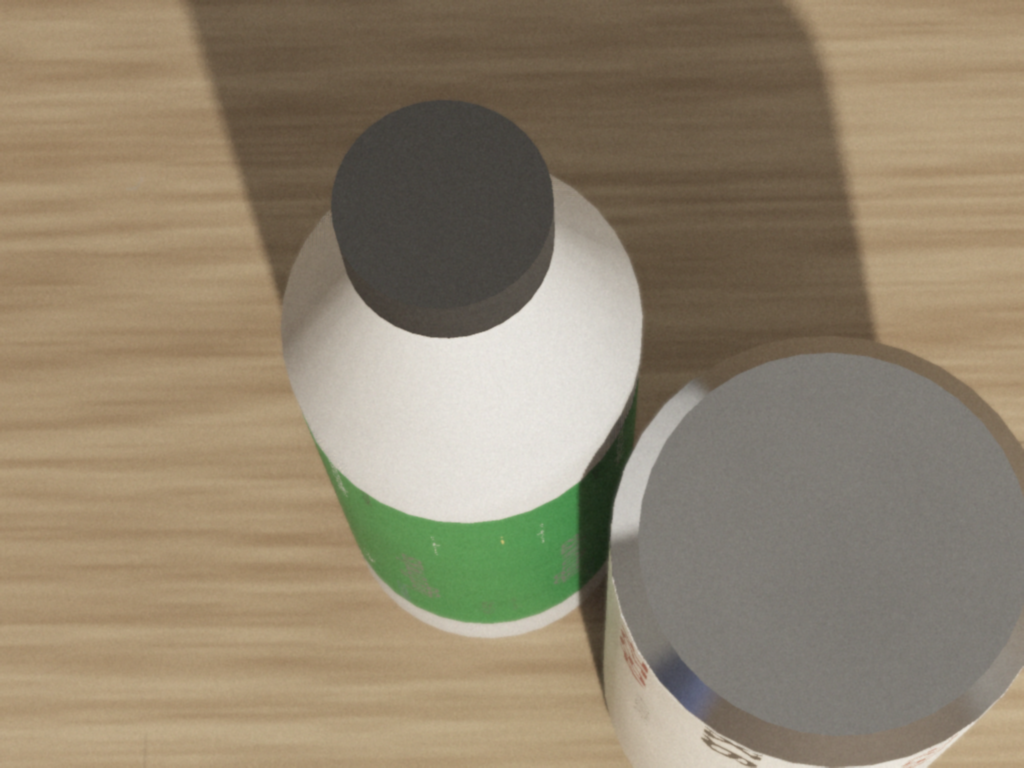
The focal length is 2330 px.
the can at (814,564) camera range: 34.4 cm
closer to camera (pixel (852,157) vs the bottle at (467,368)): the bottle at (467,368)
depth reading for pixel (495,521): 37.0 cm
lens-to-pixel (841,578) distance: 34.3 cm
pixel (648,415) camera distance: 47.8 cm
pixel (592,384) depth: 34.9 cm
